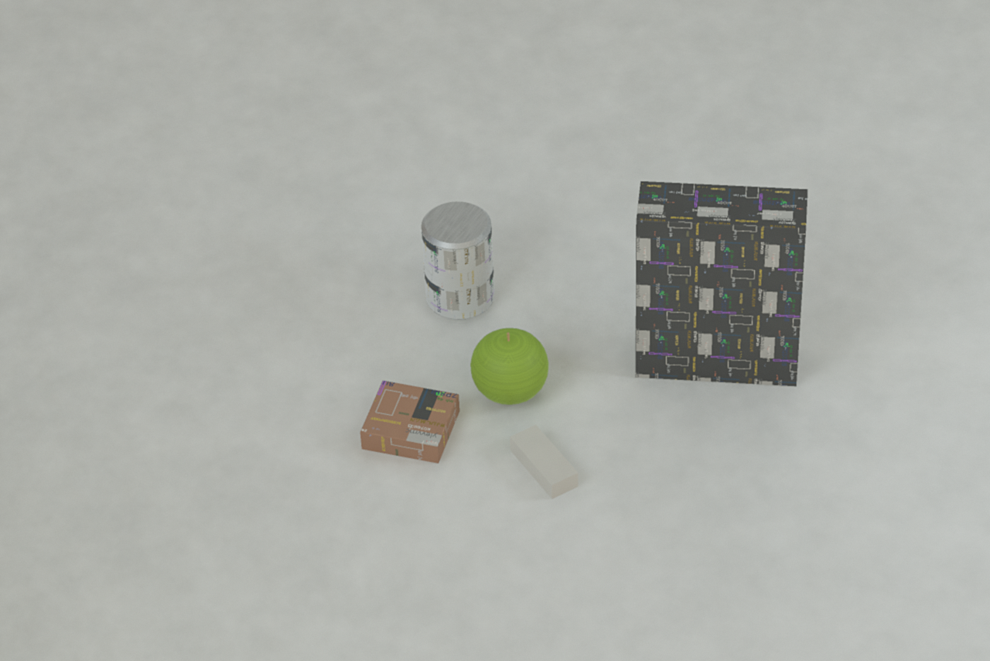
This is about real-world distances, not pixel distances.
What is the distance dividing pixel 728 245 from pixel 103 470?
0.674m

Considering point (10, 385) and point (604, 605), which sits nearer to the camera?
point (604, 605)

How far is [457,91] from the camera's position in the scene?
3.245m

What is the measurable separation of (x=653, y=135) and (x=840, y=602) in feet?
2.339

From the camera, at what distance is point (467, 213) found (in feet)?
9.607

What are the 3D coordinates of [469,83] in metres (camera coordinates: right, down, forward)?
(-0.029, -0.289, 3.256)

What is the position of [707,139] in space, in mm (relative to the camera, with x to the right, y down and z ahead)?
(242, -217, 3169)

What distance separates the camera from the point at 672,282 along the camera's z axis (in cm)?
279.9

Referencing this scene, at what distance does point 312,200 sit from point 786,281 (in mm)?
607

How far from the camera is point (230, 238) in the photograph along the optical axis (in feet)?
10.093

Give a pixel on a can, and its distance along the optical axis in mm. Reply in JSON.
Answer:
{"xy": [458, 260], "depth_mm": 2906}

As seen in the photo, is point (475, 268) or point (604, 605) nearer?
point (604, 605)

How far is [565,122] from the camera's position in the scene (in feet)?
10.495

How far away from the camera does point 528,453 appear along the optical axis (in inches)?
110.24

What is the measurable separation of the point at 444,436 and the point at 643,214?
1.008ft

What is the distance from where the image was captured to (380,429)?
2822 mm

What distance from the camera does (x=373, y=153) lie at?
3171mm

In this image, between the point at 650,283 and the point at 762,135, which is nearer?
the point at 650,283
